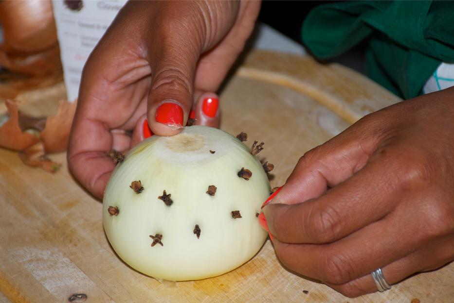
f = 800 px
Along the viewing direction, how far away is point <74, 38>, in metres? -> 0.52 metres
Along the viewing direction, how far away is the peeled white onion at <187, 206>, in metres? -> 0.38 metres
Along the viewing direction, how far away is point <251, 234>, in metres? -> 0.39 metres
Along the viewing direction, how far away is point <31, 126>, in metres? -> 0.51 metres
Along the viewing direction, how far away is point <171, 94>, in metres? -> 0.41 metres
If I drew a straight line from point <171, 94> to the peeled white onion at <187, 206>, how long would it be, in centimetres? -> 6 centimetres
